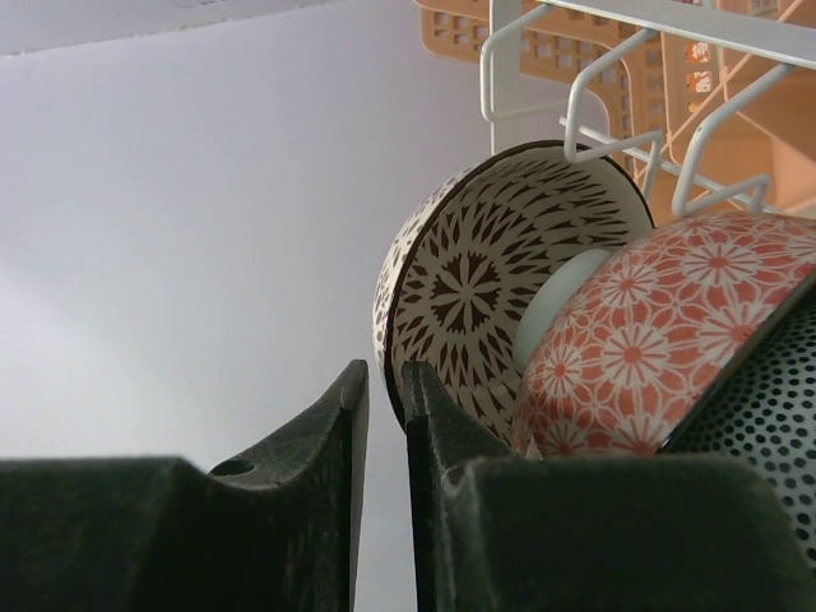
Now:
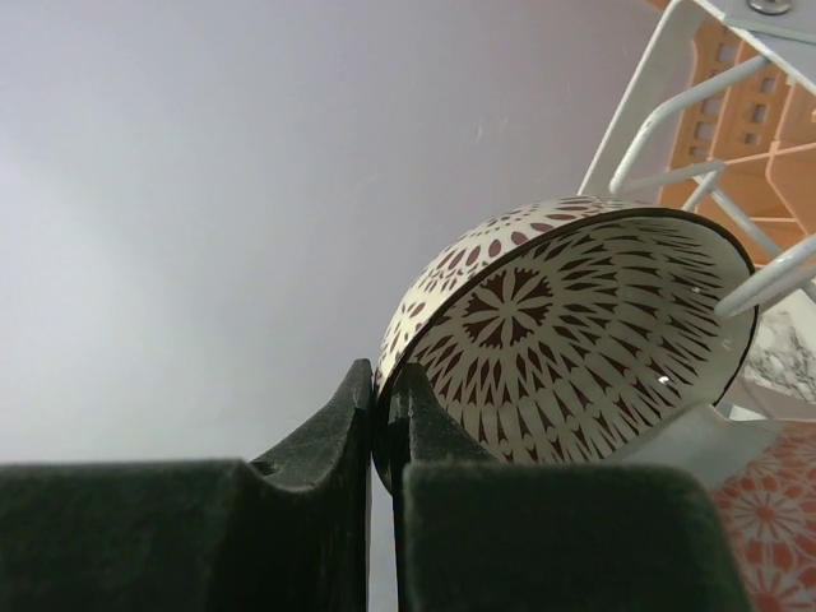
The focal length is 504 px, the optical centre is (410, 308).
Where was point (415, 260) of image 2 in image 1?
hidden
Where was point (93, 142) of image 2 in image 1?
[127, 283]
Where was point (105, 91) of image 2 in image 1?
[135, 240]
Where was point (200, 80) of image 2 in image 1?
[212, 215]
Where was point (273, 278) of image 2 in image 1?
[293, 368]
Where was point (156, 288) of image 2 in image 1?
[189, 400]
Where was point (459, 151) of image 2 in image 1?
hidden
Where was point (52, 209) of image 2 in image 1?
[95, 348]
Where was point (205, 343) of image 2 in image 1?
[238, 443]
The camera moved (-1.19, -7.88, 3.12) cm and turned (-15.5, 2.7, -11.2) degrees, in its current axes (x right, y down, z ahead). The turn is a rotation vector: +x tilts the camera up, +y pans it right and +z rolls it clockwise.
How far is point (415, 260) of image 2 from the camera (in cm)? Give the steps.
Match in image 1: hidden, so can't triangulate
Depth ≈ 47.5 cm
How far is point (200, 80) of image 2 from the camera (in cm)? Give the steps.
Match in image 1: (212, 215)
Lens distortion: small
Without the rotation = (212, 215) rotated by (15.5, -2.7, 11.2) degrees = (200, 14)
Shift in y = 14 − 80 = -66 px
Pixels from centre = 14 − 308 = -294 px
Depth = (focal length × move down − pixels from centre × move ahead) / shift = (504 × (-7.88) − (-294) × 3.12) / (-66) = (-3971.52 − (-917.28)) / (-66) = -3054.24 / (-66) = 46.3 cm
